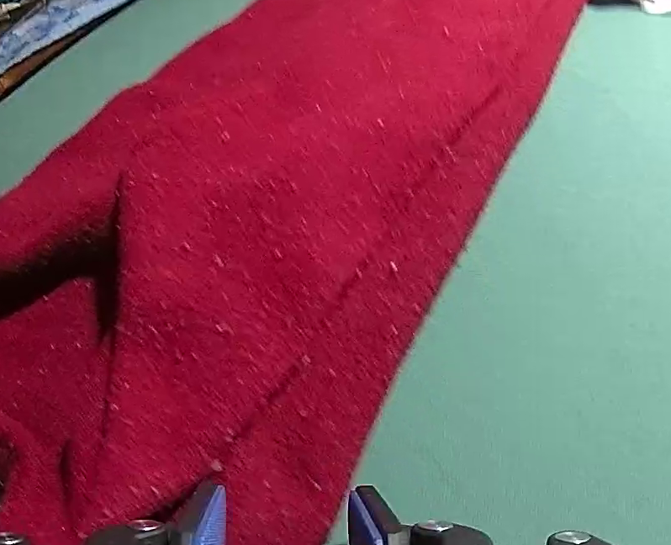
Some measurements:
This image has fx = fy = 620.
Operator: Quick one: point 540,164 nearer the lens than point 414,272?
Robot: no
Operator: Estimate the camera's range to point 202,398. I need it in centimetres. Roughly is fine. Leave out the unit.
Robot: 18
Operator: Estimate how far from the lens point 435,536 is. I need it in centimetres. Roughly is fine. Leave out the unit.
Robot: 9
Operator: Which one is more distant from the lens: point 204,156 or point 370,301?
Robot: point 204,156
Operator: dist point 540,164 to point 435,536 in centimetres? Roughly is fine. Leave out the unit.
Robot: 21
